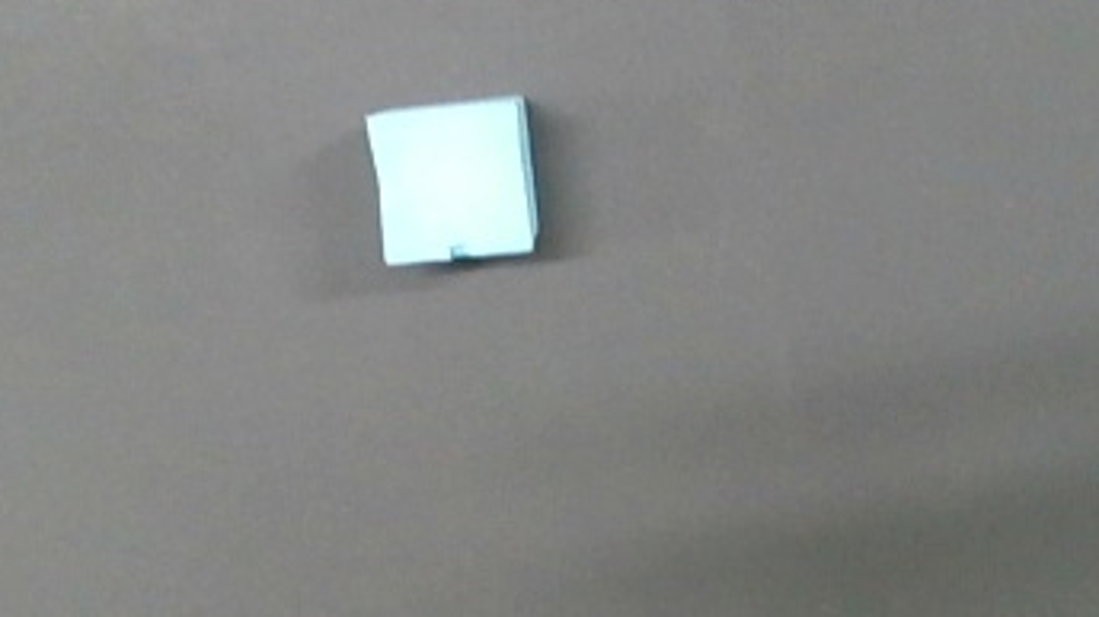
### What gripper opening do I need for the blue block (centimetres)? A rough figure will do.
6 centimeters

